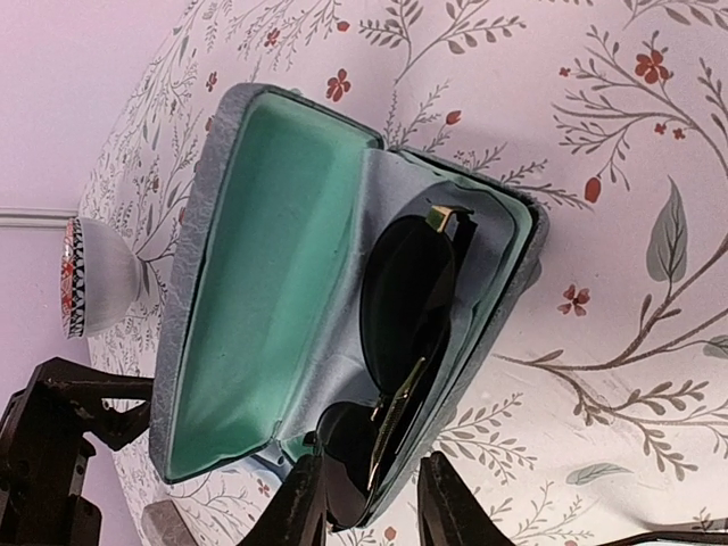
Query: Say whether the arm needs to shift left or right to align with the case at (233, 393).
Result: left
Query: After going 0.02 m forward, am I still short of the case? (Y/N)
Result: Y.
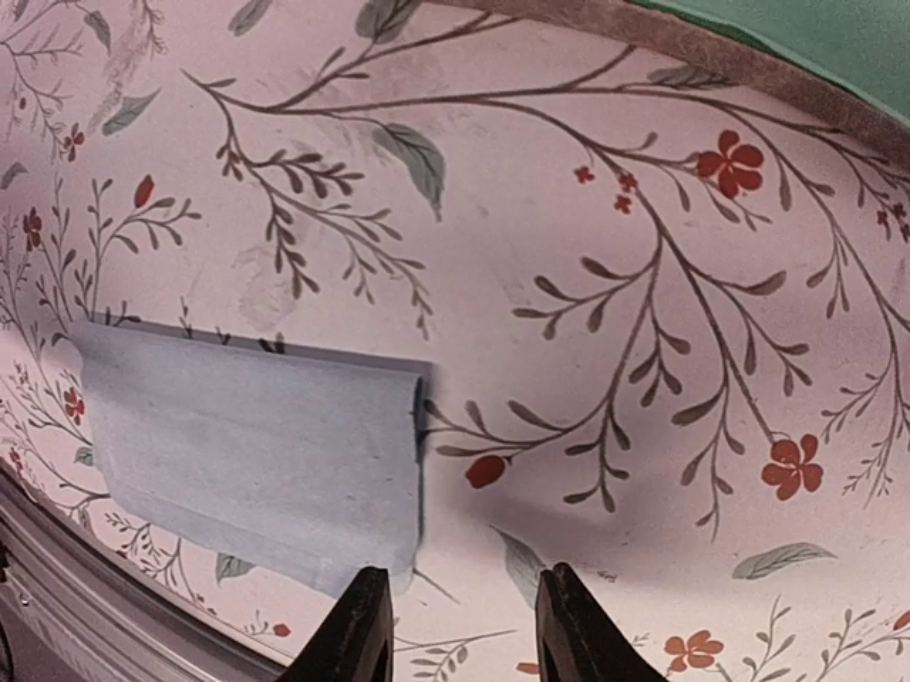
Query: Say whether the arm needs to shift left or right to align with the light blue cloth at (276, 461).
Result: left
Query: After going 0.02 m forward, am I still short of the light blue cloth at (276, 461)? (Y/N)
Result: Y.
